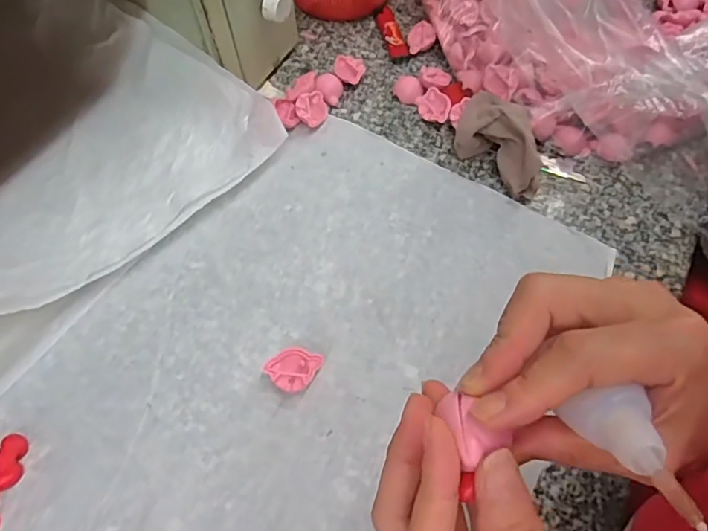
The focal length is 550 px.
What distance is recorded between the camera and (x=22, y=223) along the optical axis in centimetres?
41.3

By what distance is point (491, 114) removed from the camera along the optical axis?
43.3 centimetres

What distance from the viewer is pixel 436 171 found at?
461 millimetres

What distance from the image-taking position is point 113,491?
35.5 centimetres

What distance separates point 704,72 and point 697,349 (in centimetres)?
35.4

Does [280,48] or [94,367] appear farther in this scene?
[280,48]

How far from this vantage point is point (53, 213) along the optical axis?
0.418 m

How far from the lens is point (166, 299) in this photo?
41.4cm

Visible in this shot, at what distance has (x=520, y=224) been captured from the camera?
1.431 ft

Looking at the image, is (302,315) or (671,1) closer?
(302,315)

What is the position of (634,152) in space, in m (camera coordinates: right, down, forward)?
(0.246, -0.099, 0.462)

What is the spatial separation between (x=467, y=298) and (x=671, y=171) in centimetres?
22.6

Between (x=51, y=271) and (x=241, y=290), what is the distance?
0.127 metres

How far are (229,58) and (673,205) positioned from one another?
0.387 m

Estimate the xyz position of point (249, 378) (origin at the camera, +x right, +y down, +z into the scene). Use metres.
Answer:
(-0.070, 0.075, 0.385)

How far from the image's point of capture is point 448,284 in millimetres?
414

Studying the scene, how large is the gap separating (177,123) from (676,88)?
1.312ft

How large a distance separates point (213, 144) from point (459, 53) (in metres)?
0.243

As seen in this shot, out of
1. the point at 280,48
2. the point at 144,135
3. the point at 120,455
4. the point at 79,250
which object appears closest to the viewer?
the point at 120,455

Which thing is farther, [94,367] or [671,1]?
[671,1]

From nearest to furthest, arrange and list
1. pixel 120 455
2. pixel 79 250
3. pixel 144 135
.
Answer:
pixel 120 455, pixel 79 250, pixel 144 135

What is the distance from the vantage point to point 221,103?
44.3cm

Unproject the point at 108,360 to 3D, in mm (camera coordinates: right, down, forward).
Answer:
(-168, 64, 393)
